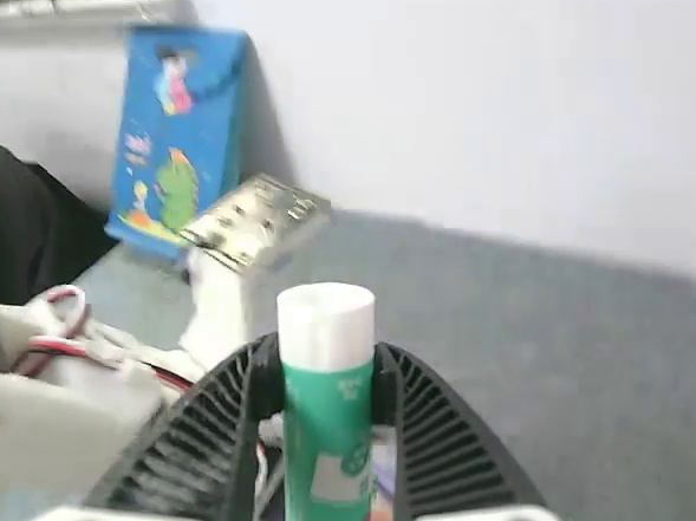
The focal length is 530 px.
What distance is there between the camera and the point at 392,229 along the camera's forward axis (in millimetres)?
632

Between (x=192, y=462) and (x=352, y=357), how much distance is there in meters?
0.04

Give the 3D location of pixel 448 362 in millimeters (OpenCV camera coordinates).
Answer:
(90, 91, 472)

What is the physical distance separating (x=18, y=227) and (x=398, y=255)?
65.9 centimetres

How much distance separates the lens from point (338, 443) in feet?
0.39

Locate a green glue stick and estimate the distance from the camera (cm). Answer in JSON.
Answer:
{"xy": [326, 421], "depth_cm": 11.6}

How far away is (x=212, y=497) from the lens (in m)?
0.08

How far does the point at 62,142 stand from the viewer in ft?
3.48

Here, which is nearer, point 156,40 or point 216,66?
point 216,66

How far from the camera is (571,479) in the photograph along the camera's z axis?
372 millimetres

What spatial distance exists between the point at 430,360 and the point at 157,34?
0.52 meters

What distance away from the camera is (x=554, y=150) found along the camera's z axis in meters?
0.49

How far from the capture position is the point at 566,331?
46.5 cm

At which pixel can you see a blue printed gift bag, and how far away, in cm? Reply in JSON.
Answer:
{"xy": [180, 136], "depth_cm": 65.6}

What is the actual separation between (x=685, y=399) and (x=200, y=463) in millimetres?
418

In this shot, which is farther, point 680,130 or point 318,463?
point 680,130

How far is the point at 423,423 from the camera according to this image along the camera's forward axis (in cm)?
10.0

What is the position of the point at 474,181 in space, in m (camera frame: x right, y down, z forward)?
(0.134, -0.084, 0.561)

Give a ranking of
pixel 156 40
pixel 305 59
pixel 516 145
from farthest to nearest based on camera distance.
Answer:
pixel 156 40 → pixel 305 59 → pixel 516 145
